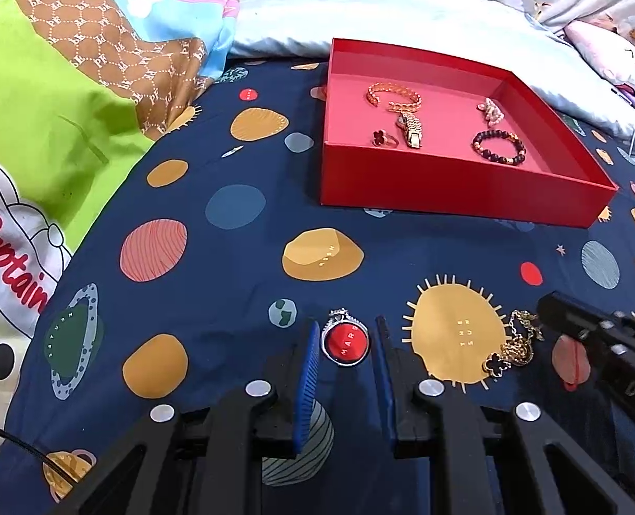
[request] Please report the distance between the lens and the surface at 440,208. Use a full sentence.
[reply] The surface at 440,208 is at a depth of 204 millimetres.
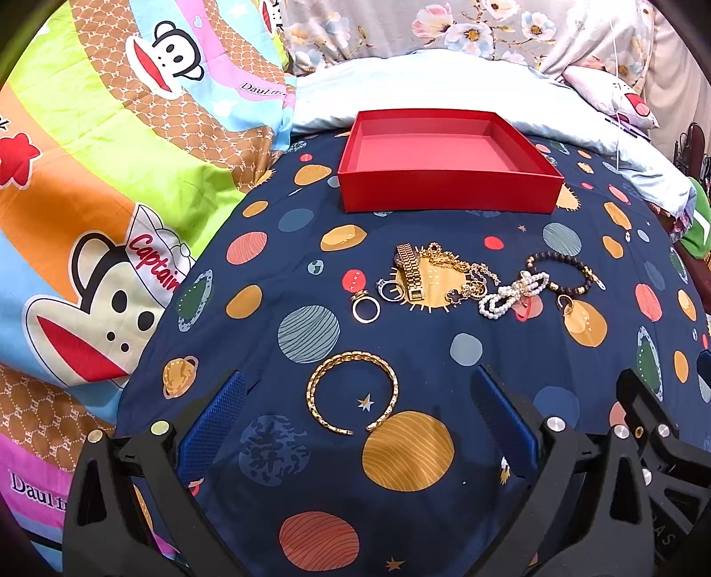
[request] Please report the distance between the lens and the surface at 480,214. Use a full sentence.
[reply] The surface at 480,214 is at a depth of 256 millimetres.
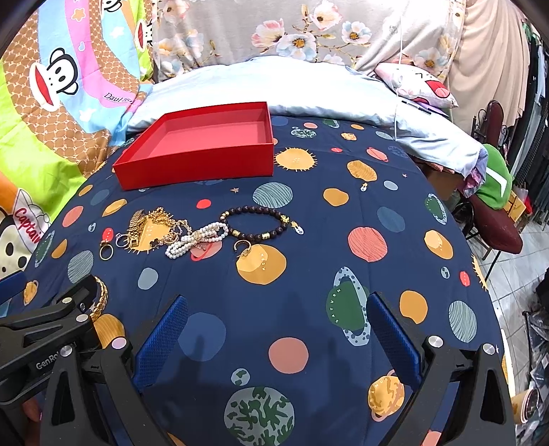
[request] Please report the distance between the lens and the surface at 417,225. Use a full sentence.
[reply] The surface at 417,225 is at a depth of 245 millimetres.
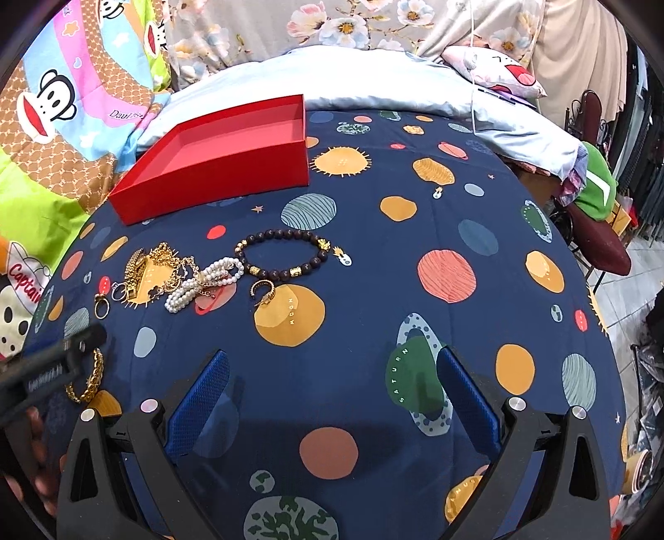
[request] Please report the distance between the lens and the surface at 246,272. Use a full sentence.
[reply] The surface at 246,272 is at a depth of 186 millimetres.
